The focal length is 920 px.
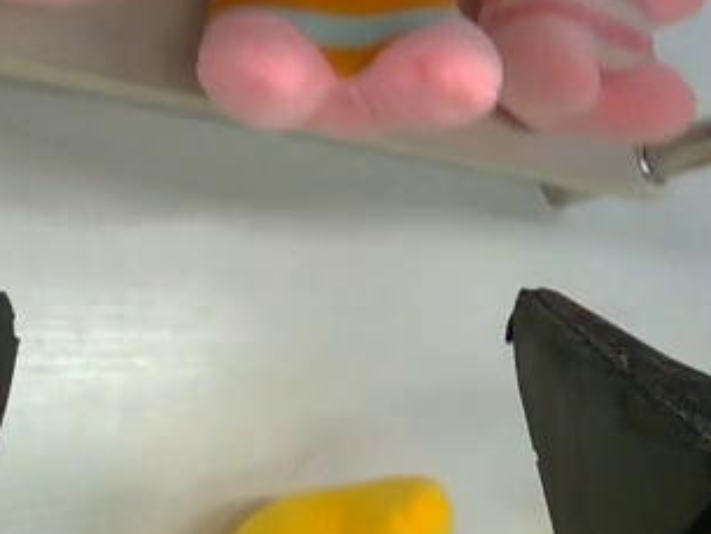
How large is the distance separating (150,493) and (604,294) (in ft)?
1.061

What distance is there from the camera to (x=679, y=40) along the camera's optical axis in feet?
2.272

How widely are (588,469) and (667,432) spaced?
0.027 metres

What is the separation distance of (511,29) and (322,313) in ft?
0.484

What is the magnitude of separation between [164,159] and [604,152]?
0.752 ft

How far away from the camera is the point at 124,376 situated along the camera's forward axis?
34.3 cm

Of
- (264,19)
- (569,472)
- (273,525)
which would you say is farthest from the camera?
(273,525)

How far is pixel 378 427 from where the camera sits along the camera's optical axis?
42.2 cm

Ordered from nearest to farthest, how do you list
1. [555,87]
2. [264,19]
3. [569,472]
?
[569,472]
[264,19]
[555,87]

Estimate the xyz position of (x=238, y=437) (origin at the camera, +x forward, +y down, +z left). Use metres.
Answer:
(0.372, 0.068, 0.048)

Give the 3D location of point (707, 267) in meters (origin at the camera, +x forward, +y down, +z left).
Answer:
(0.651, -0.001, -0.244)

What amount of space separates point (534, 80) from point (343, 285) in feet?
0.421

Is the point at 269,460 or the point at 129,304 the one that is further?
the point at 269,460

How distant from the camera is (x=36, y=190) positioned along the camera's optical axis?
1.085 feet

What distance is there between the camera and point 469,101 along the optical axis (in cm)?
27.6

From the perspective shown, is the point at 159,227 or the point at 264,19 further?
the point at 159,227

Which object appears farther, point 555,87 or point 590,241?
point 590,241

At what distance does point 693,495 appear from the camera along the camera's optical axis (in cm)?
8.8

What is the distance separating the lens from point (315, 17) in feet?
0.905

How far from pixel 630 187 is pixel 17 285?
316 millimetres

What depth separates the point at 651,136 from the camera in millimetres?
390

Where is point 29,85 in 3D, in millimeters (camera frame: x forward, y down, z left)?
(335, -69, 124)

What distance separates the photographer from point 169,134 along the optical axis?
374 millimetres
